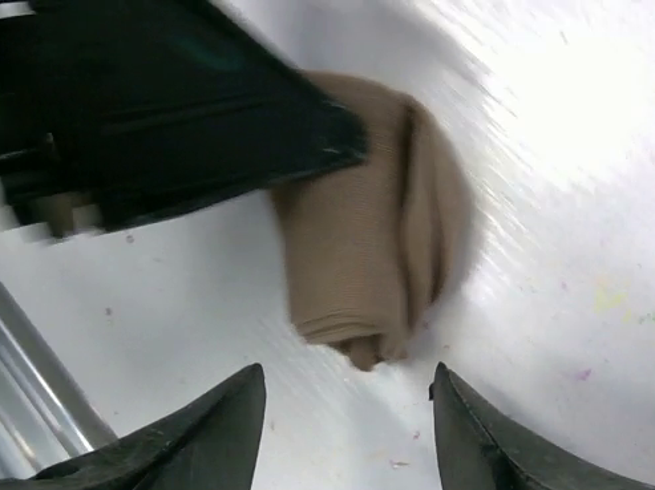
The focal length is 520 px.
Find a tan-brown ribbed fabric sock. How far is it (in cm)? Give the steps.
Position in the image: (371, 229)
Edge pixels: (326, 344), (403, 94)
Apparent span = √((403 − 326)² + (344 − 94)²) = 262 px
True span ≈ 8.7 cm
Depth = focal length × true span / apparent span = 520 × 8.7 / 262 = 17.3 cm
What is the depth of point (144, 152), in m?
0.128
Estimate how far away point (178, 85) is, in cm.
13.0
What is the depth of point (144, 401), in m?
0.256
